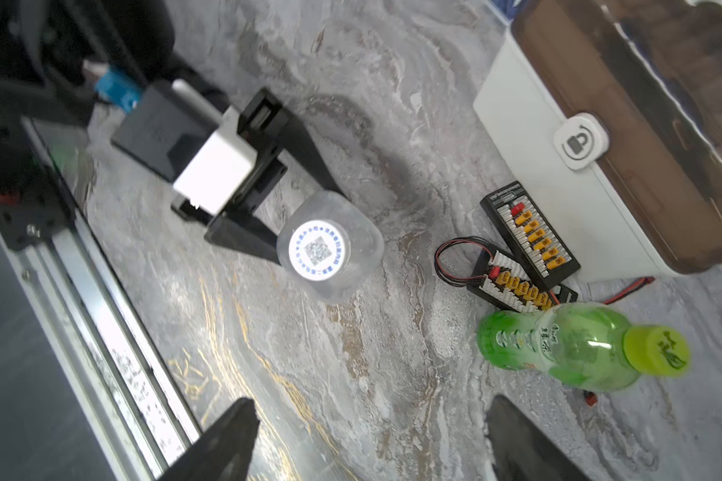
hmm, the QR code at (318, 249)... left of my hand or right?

left

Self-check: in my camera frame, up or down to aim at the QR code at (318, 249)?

up

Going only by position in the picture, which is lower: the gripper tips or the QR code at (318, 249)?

the gripper tips

